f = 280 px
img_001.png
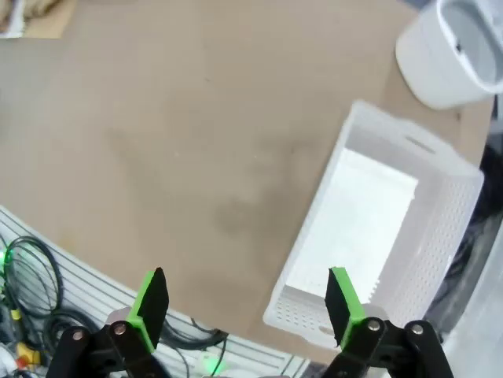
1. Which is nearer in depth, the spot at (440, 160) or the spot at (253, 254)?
the spot at (440, 160)
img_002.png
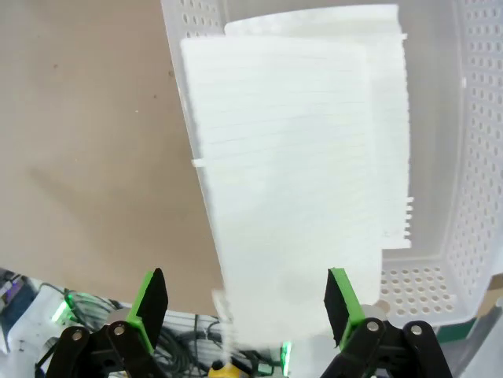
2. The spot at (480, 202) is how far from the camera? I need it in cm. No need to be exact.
roughly 17 cm
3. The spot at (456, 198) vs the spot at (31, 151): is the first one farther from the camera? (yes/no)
no
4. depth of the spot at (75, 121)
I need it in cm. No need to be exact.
roughly 26 cm
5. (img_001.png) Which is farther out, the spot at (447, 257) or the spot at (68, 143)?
the spot at (68, 143)
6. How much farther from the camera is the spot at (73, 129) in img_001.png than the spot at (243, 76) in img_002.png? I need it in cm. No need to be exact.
24 cm
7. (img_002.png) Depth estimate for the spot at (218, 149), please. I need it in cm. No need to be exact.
roughly 17 cm
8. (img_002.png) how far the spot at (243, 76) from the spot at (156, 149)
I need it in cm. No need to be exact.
roughly 13 cm
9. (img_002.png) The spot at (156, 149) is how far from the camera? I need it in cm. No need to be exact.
roughly 26 cm
